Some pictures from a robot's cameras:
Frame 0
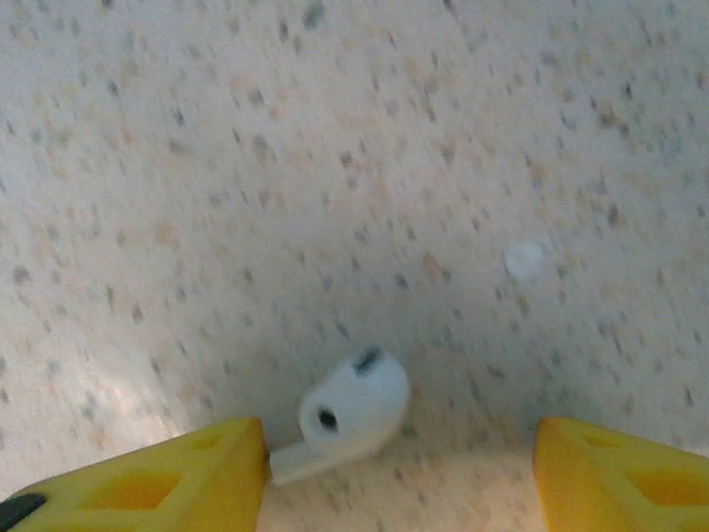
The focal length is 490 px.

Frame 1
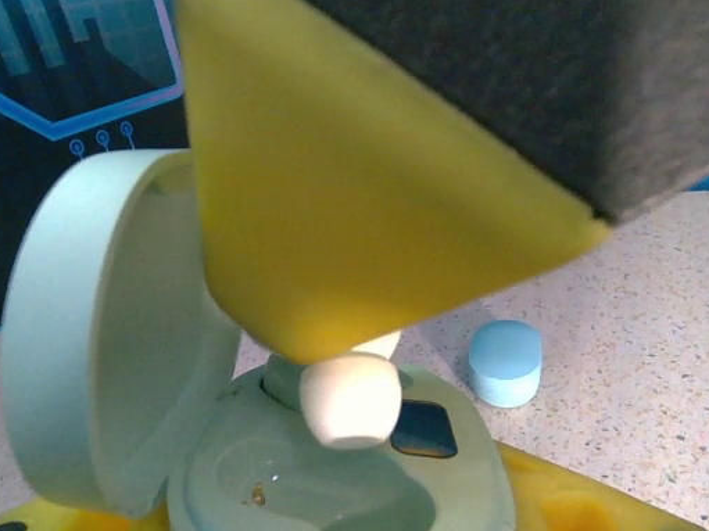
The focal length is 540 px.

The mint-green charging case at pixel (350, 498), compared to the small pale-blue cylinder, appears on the left side in the image.
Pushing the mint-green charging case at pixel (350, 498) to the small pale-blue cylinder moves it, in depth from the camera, farther
